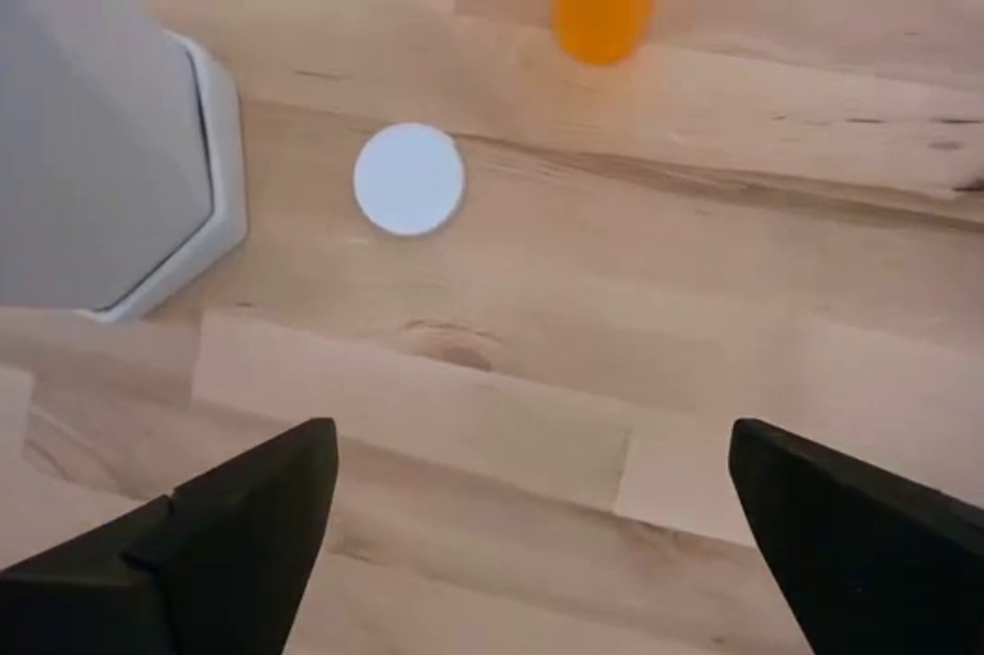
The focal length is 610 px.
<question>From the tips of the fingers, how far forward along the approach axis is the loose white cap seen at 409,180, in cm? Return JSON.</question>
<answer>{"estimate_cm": 15.7}</answer>
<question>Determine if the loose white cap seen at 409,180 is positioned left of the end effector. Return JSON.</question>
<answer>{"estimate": true}</answer>
